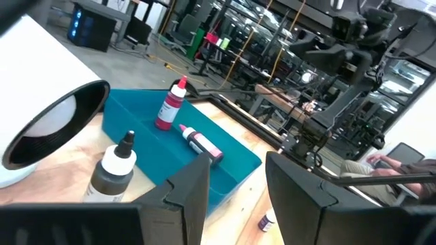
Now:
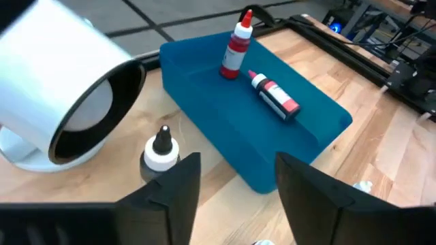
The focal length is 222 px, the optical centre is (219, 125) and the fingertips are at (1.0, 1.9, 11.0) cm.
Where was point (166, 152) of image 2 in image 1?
[127, 156]
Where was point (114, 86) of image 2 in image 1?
[78, 102]
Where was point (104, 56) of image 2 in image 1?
[78, 74]
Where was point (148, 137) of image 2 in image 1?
[85, 168]
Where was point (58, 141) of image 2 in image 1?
[17, 143]
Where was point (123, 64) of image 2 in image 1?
[94, 82]
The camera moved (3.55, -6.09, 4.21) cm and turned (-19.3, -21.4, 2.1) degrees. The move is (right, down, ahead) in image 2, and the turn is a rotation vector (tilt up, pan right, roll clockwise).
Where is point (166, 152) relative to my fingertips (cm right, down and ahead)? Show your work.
Match in image 1: (127, 156)
Lens distortion: small
With the camera's turn undone = (127, 156) rotated by (19.3, 21.4, -2.1) degrees = (215, 82)
Parallax in y = 82 − 152 = -70 px
Pixels from centre = 82 − 125 = -43 px
Depth = (focal length × move down − pixels from centre × move ahead) / parallax = (222 × (-6.09) − (-43) × 4.21) / (-70) = (-1351.98 − (-181.03)) / (-70) = -1170.95 / (-70) = 16.7 cm
Right of the camera = (x − centre x) × depth / focal length = (166 − 219) × 16.7 / 222 = -4.0 cm
Down from the camera = (y − centre y) × depth / focal length = (152 − 125) × 16.7 / 222 = 2.0 cm
Offset = (right, down, depth) − fingertips = (-4.0, 2.0, 16.7) − (1.0, 1.9, 11.0) = (-5.0, 0.1, 5.7) cm
Would closing now pinch that exact spot? no
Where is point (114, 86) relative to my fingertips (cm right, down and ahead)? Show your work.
Match in image 1: (78, 102)
Lens distortion: small
With the camera's turn undone = (78, 102) rotated by (19.3, 21.4, -2.1) degrees = (167, 33)
Parallax in x = 167 − 114 = 53 px
Pixels from centre = 167 − 219 = -52 px
Depth = (focal length × move right − pixels from centre × move ahead) / parallax = (222 × 3.55 − (-52) × 4.21) / 53 = (788.1 − (-218.92)) / 53 = 1007.02 / 53 = 19.0 cm
Right of the camera ≈ -9.2 cm
Down from the camera ≈ -3.4 cm
Offset = (right, down, depth) − fingertips = (-9.2, -3.4, 19.0) − (1.0, 1.9, 11.0) = (-10.2, -5.3, 8.0) cm
Would closing now pinch that exact spot? no
